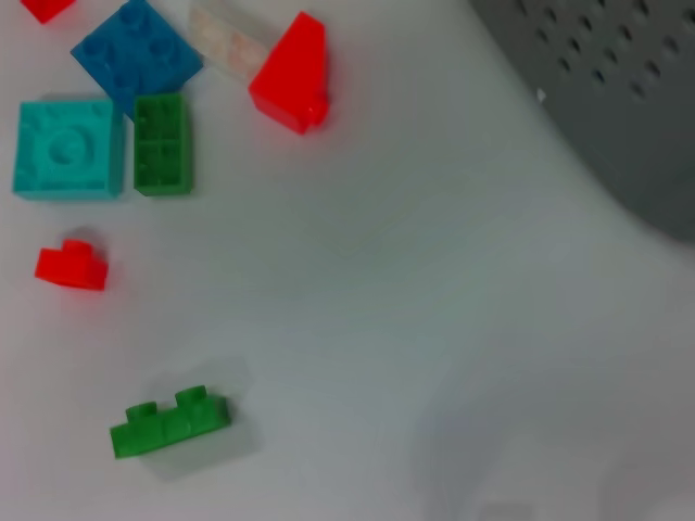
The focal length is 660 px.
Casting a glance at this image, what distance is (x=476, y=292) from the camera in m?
0.208

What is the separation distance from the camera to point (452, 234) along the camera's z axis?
0.697 ft

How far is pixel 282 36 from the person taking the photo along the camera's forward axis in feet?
0.705

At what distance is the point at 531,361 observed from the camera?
7.97 inches

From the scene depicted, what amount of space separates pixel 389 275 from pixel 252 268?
0.147 feet

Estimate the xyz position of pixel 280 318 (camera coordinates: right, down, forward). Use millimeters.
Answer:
(-24, 17, 210)

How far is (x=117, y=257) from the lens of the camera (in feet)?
0.716

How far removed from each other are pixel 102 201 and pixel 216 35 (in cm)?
6.8

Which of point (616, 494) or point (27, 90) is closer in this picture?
point (616, 494)

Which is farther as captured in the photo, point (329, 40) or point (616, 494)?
point (329, 40)

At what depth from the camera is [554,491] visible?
0.195 meters

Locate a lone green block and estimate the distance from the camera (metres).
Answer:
(169, 421), 0.196 metres

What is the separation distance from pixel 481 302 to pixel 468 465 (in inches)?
1.94

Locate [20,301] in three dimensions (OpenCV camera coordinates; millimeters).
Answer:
(-109, 12, 217)

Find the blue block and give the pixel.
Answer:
(136, 52)

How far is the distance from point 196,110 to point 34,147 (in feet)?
0.175

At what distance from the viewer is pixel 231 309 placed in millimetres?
212

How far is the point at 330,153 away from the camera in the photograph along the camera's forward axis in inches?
8.72
